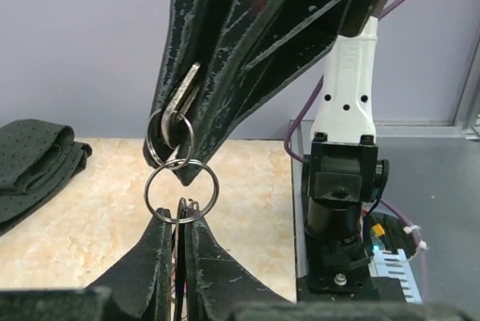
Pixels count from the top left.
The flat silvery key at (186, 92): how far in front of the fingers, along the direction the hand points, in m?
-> 0.007m
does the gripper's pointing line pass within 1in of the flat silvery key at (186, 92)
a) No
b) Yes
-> a)
